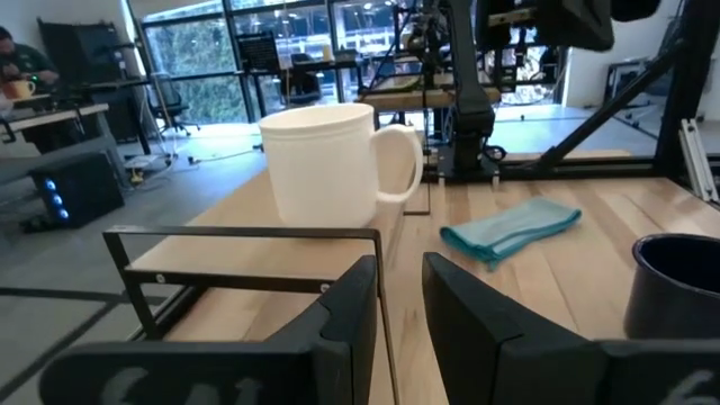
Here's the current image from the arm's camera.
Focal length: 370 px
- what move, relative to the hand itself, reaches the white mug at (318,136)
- 41 mm left, 16 mm up, 149 mm forward
